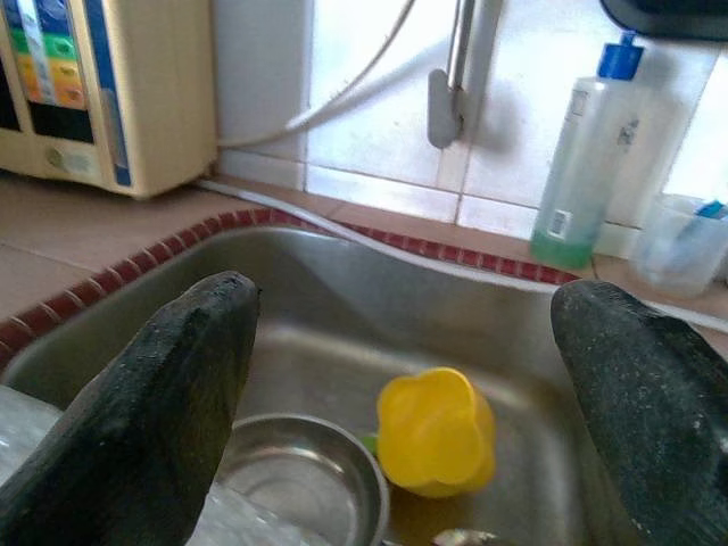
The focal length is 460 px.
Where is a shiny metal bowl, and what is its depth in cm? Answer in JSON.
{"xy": [297, 465], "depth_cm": 39.9}
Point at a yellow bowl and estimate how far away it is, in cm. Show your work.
Position in the image: (436, 449)
Edges: (435, 369), (435, 497)
Span in the image = 497 - 369 = 128 px
Physical span ≈ 10.9 cm
Depth = focal length * physical span / span in the image = 460 * 10.9 / 128 = 39.2 cm
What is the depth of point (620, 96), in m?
0.388
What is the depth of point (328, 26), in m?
0.491
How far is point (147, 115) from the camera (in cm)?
42.8
